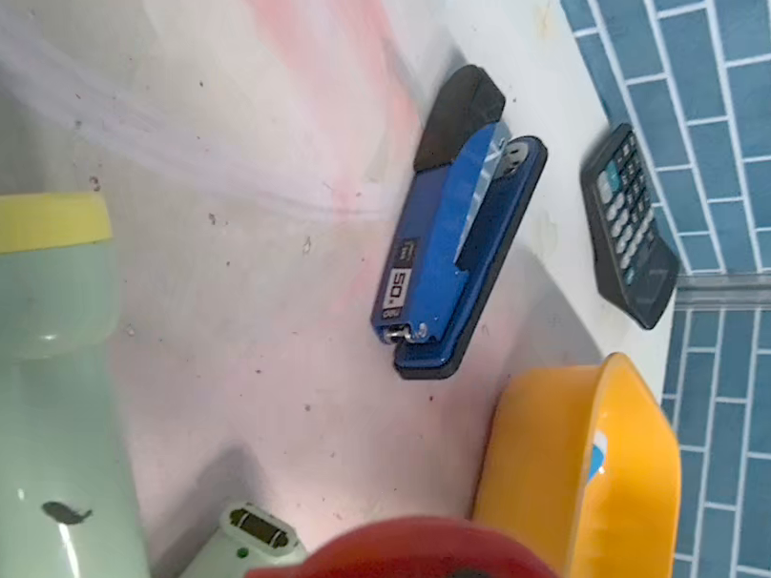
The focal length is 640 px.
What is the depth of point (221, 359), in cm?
23.1
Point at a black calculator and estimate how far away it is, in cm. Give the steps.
Location: (634, 255)
Edge pixels: (595, 149), (656, 322)
Apparent span = √((656 − 595)² + (322 − 149)²) = 183 px
True span ≈ 15.3 cm
Distance = focal length × true span ÷ apparent span = 640 × 15.3 ÷ 183 = 53.5 cm
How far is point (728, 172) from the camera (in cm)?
61.7
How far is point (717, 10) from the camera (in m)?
0.47
